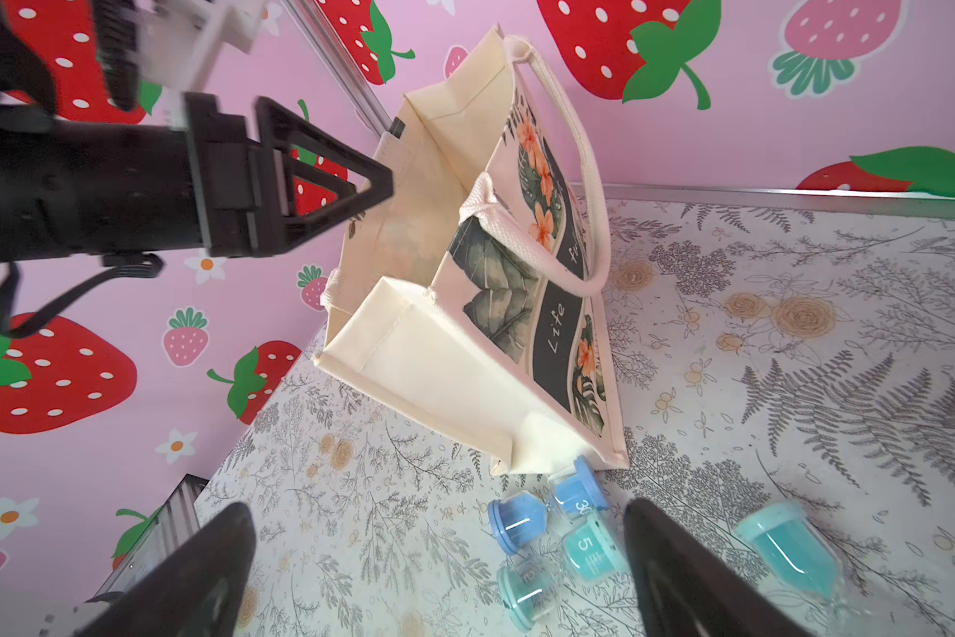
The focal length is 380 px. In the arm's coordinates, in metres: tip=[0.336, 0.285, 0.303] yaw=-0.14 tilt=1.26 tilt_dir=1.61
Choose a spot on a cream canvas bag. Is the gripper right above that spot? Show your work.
Cream canvas bag: pixel (467, 324)
Where the gripper would land: (632, 634)
Offset right in the image ≈ -0.014 m
Offset up in the image ≈ 0.113 m
Image right, in the arm's axes = (cos(yaw), sin(yaw)) = (cos(-0.14), sin(-0.14)) = (0.990, -0.140)
Image up, in the arm's axes = (-sin(yaw), cos(yaw)) = (0.140, 0.990)
Move = offset right × image right + offset up × image up = -0.014 × (0.990, -0.140) + 0.113 × (0.140, 0.990) = (0.002, 0.114) m
Goal = tip + move = (0.336, 0.285) + (0.002, 0.114) = (0.338, 0.399) m
Length of the move = √(0.002² + 0.114²) = 0.114 m
Lined up (within 0.02 m)? 0.114 ≥ 0.02, so no
